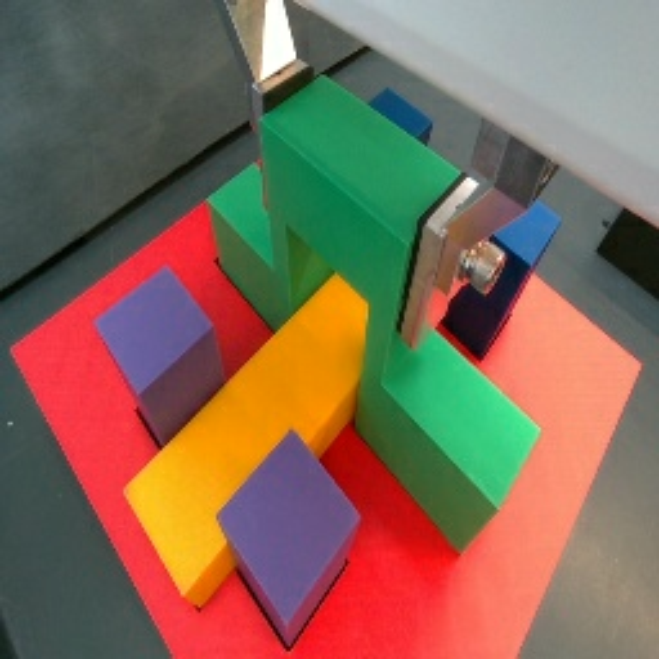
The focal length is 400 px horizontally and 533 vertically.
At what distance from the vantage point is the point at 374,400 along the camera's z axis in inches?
6.58

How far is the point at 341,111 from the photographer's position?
0.462ft

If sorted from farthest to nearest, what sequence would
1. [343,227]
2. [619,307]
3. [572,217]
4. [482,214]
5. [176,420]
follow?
[572,217], [619,307], [176,420], [343,227], [482,214]

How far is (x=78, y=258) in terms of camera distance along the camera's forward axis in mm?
293

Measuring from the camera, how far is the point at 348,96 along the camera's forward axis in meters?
0.15

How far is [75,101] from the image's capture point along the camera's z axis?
0.931 feet

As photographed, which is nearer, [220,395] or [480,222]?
[480,222]

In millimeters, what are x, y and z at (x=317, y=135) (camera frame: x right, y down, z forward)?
(-1, -49, 134)

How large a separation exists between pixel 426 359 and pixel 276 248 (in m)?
0.07

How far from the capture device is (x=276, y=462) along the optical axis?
4.72 inches

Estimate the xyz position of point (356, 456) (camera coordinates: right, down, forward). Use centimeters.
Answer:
(1.6, 4.2, 18.3)

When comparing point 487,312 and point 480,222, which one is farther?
point 487,312

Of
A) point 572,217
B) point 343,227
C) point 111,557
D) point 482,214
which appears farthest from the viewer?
point 572,217

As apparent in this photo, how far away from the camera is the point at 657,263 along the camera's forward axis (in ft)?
0.97

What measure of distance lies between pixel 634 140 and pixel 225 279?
0.633 feet

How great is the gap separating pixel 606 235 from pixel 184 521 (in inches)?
13.34

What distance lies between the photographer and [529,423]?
0.498ft

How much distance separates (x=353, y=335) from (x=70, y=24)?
270 millimetres

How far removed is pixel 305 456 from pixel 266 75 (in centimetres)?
9.9

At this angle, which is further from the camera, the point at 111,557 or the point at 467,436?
the point at 111,557

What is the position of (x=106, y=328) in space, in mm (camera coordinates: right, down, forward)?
(-75, -1, 139)

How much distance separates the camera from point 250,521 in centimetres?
11.3

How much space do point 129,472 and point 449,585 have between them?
138 millimetres
